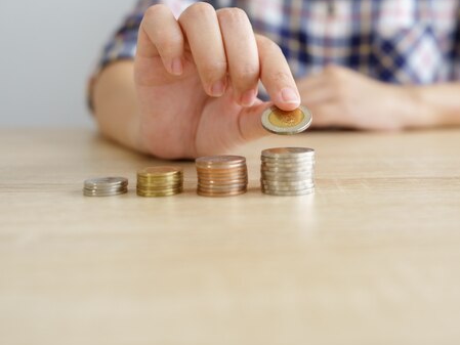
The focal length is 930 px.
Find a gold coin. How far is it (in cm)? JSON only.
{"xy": [286, 120], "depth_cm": 48.3}
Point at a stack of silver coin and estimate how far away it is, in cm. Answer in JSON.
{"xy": [287, 171], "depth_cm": 46.0}
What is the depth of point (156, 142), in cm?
57.3
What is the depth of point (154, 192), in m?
0.460
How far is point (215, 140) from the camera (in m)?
0.544
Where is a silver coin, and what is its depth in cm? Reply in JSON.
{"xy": [288, 192], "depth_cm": 45.9}
